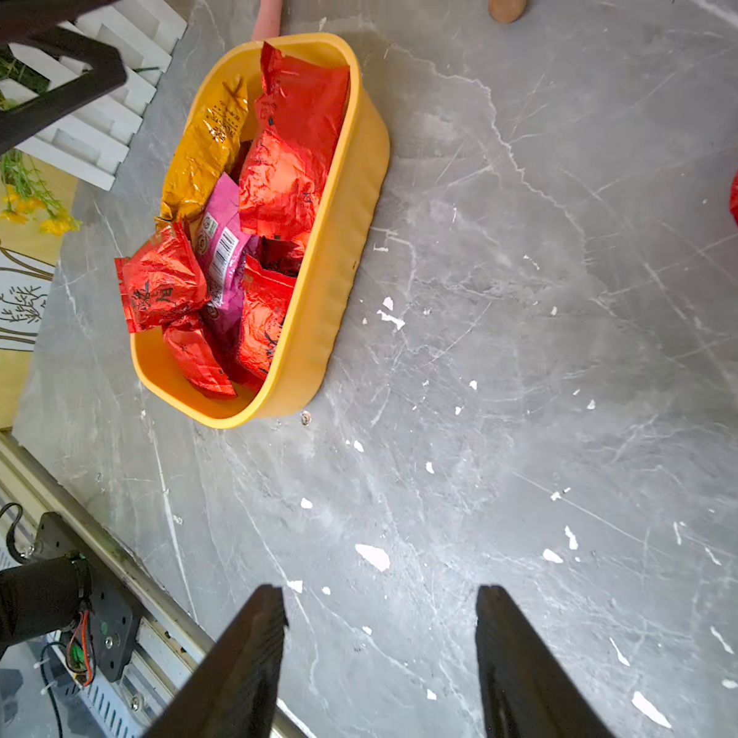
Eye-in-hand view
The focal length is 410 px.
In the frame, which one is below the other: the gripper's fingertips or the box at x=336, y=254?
The gripper's fingertips

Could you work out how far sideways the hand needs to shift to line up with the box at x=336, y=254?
Left: 25 millimeters

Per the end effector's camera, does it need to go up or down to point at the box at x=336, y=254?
Up

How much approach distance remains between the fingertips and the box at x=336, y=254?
208 millimeters

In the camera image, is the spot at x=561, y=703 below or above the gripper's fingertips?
Below

